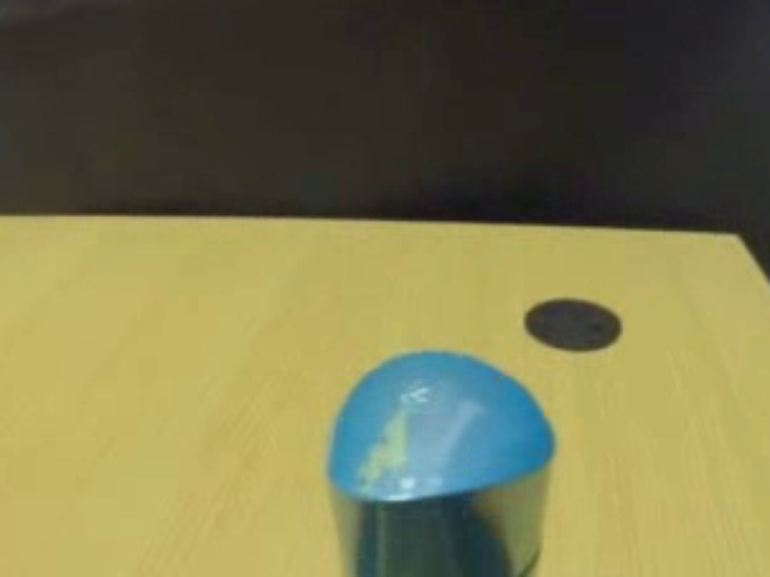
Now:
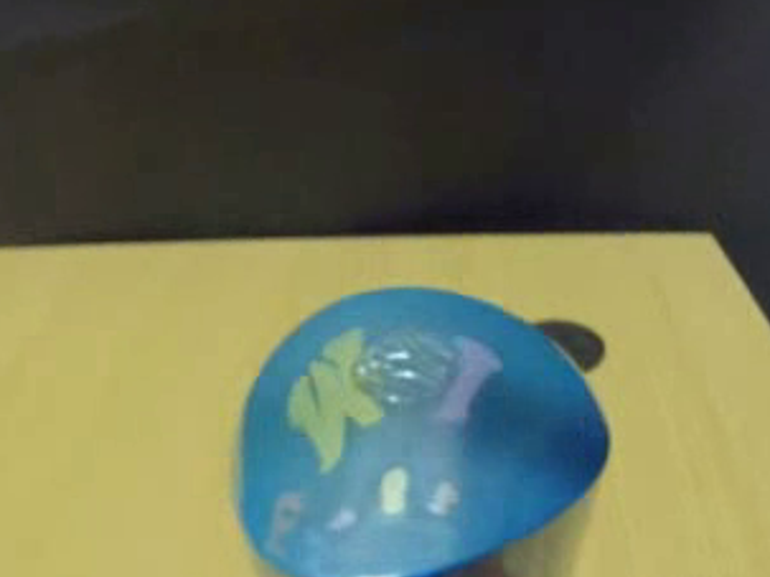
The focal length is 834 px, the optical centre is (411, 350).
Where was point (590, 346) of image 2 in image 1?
[614, 337]
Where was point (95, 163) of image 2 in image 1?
[128, 136]
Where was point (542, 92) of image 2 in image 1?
[569, 80]
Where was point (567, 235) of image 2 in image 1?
[595, 229]
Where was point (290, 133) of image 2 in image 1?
[320, 112]
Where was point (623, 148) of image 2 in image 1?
[648, 139]
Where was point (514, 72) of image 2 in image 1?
[542, 59]
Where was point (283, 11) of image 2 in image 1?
out of view
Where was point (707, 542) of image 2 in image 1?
[708, 506]
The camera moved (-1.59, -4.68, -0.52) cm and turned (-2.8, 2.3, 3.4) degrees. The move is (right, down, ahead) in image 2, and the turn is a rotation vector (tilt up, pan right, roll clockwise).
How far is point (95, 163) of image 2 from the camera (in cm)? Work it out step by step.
In image 1: (128, 136)
Lens distortion: too large to triangulate
Depth by eye ≈ 65.2 cm
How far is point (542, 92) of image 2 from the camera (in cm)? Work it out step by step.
In image 1: (569, 80)
Lens distortion: too large to triangulate
Depth by eye ≈ 57.7 cm
